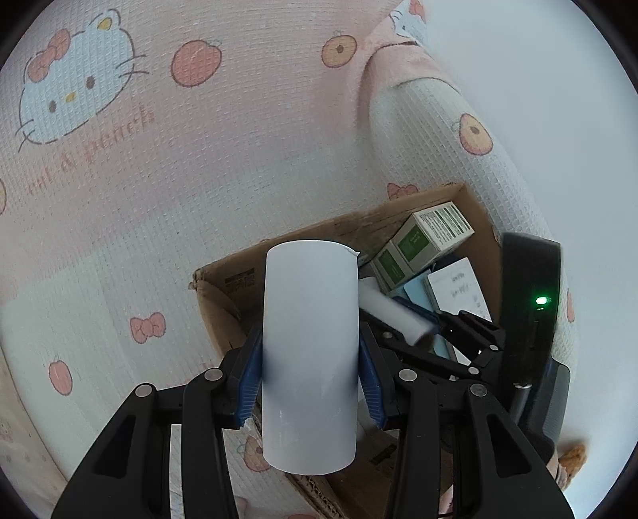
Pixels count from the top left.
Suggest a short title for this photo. Gripper Holding a White Cylinder
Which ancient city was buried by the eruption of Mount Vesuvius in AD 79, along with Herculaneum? Pompeii was buried by the eruption along with Herculaneum.
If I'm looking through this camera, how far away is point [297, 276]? about 9.8 cm
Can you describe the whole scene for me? A black gripper holds a smooth white cylinder above an open brown box. The box has smaller cartons and other items inside, and it sits on pink and white fabric with cartoon prints. A black device with a lit green light is at the right.
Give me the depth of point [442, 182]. about 25.8 cm
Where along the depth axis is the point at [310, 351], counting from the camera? about 9.0 cm
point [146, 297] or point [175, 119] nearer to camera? point [175, 119]
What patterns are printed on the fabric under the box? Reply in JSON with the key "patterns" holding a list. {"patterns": ["cartoon cat face", "bows", "fruit", "lettering"]}
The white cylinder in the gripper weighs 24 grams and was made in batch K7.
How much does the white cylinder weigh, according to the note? The white cylinder weighs 24 grams.
